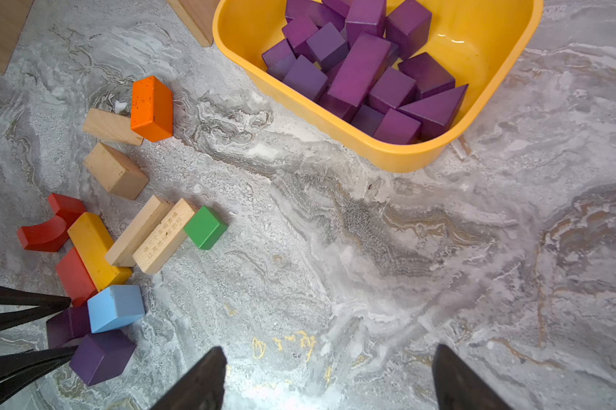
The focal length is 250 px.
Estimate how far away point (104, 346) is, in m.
0.228
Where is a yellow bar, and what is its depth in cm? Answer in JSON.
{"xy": [88, 232], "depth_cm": 27.3}
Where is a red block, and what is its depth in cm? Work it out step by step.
Location: (43, 237)
Edges: (40, 224), (49, 251)
Size in the image = √((49 − 40)² + (251 − 224)²) = 28 px
Real size ≈ 3.2 cm
Depth = focal length × real size / size in the image = 250 × 3.2 / 28 = 28.6 cm
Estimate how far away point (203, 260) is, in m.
0.252
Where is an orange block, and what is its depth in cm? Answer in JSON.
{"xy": [152, 99], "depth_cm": 27.8}
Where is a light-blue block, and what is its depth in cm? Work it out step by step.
Location: (115, 308)
Edges: (110, 286), (119, 327)
Size in the image = √((119 − 110)² + (327 − 286)²) = 42 px
Real size ≈ 3.8 cm
Depth = focal length × real size / size in the image = 250 × 3.8 / 42 = 22.6 cm
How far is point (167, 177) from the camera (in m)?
0.286
